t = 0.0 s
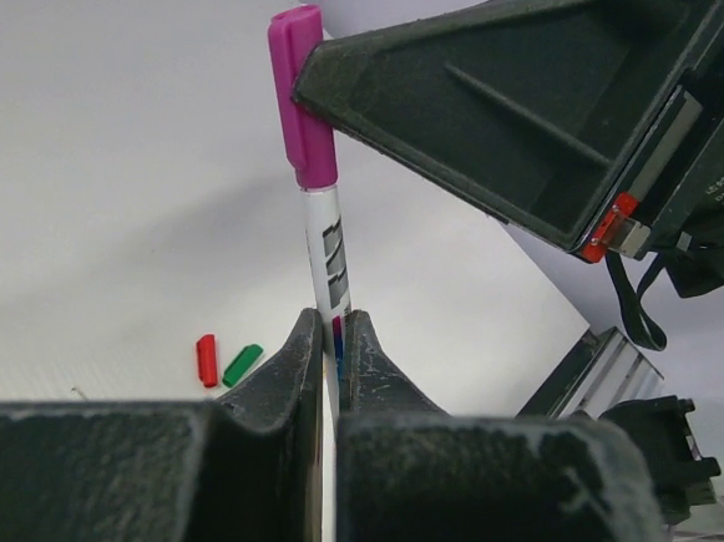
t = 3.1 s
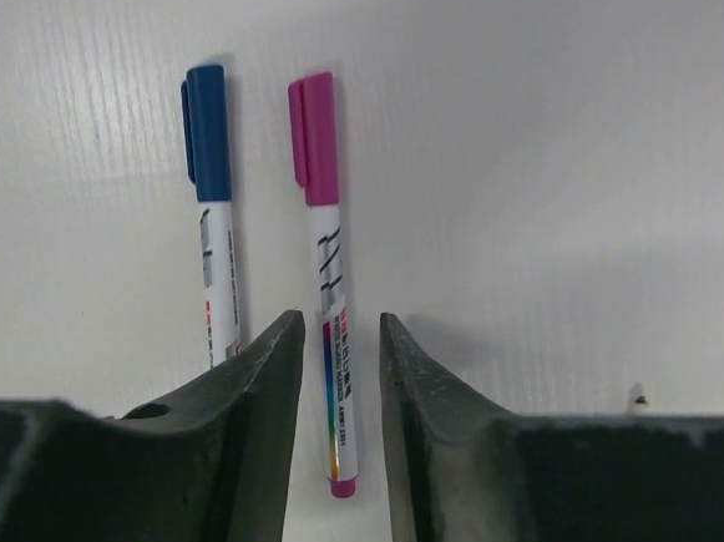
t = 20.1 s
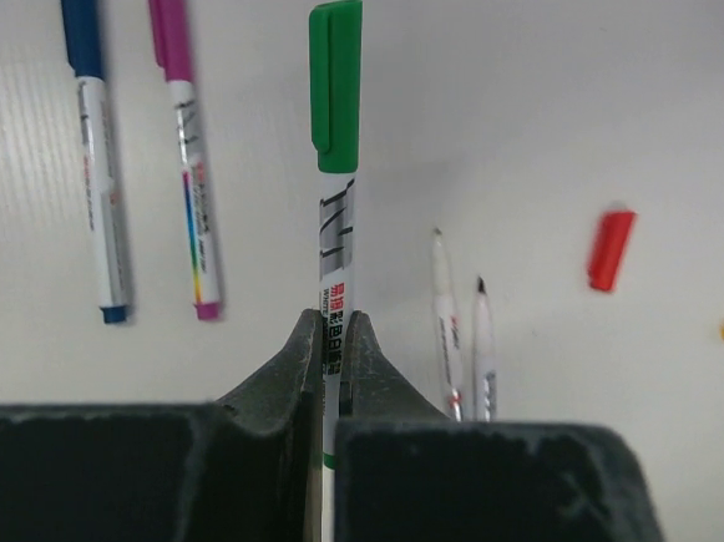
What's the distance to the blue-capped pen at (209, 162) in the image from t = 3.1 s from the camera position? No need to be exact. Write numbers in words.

fifteen centimetres

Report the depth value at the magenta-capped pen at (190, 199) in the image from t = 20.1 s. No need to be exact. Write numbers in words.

twenty centimetres

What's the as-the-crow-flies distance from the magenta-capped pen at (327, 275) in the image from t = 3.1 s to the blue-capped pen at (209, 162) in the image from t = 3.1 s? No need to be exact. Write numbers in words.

five centimetres

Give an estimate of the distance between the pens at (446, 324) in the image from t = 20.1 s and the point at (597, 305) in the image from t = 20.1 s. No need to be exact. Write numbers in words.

eight centimetres

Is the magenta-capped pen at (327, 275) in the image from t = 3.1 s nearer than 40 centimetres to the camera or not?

yes

